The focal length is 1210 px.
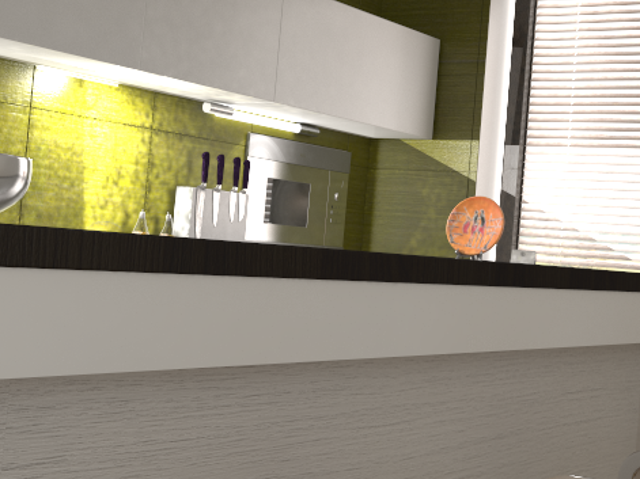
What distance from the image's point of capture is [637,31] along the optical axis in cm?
1421

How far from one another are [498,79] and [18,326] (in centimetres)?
376

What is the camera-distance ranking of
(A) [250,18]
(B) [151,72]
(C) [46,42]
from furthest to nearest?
(A) [250,18] → (B) [151,72] → (C) [46,42]

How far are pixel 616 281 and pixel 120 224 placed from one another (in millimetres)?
1822

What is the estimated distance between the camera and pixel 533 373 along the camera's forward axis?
322 cm

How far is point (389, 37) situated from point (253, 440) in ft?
9.21

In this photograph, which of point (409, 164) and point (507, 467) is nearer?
point (507, 467)

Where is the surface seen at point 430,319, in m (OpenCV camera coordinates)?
(0.22, 0.16, 2.40)

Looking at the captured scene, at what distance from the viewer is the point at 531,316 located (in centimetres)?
275

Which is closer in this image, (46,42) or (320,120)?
(46,42)

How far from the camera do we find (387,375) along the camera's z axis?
8.73 ft

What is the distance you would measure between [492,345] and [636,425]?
4.71ft

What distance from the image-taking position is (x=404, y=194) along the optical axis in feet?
17.1

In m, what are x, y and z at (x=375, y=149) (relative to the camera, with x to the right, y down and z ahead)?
(0.25, -0.40, 5.32)

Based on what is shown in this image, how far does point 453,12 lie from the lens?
5115 millimetres

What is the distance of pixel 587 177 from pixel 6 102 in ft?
7.69

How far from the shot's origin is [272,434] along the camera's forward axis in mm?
2356

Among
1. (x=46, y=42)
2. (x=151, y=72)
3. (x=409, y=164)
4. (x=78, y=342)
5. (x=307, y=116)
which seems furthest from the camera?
(x=409, y=164)

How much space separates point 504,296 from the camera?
264 cm

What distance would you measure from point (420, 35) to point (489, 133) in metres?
0.51

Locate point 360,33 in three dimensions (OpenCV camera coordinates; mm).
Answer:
(158, -801, 4667)

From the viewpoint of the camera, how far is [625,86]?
4824mm

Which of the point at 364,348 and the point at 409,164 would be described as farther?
the point at 409,164
